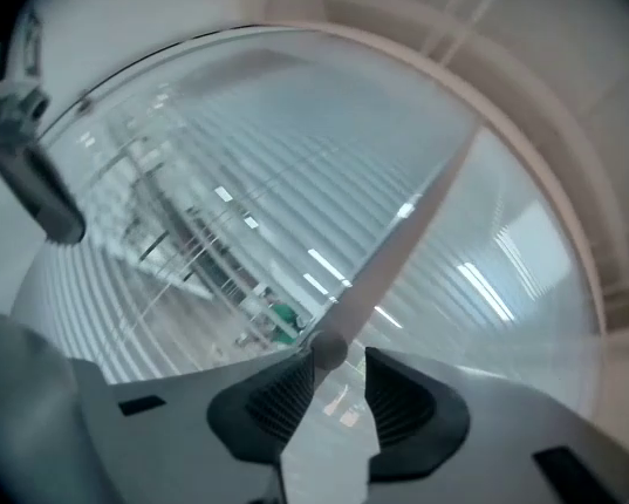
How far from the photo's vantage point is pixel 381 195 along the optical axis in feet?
0.796

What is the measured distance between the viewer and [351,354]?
161 mm

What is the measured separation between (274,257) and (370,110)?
404 millimetres

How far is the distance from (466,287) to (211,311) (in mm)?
340

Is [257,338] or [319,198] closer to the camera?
[257,338]

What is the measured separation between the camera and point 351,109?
332 millimetres

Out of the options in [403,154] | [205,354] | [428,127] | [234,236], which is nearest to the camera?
[205,354]

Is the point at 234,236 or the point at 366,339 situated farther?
the point at 234,236

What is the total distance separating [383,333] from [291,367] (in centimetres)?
13.0

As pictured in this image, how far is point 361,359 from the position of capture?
0.159 metres

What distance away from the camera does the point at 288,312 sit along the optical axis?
0.173 meters

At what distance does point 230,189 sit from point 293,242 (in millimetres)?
117

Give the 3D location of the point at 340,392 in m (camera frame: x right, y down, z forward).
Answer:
(0.023, 0.139, 0.144)

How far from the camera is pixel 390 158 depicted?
0.914 feet

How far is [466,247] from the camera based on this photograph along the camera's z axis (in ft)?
0.767

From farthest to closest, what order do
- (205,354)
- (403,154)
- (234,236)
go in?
(403,154) > (234,236) > (205,354)

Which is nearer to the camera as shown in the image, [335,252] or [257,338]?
[257,338]

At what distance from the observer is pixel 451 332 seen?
18.2cm

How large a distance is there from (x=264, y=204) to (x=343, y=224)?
0.103m

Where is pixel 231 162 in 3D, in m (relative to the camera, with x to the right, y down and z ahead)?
(-0.125, -0.133, 0.243)

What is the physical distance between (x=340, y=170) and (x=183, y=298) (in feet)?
0.859

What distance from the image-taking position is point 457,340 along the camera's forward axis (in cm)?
17.8

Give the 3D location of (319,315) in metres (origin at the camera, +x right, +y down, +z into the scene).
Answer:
(0.004, 0.065, 0.173)
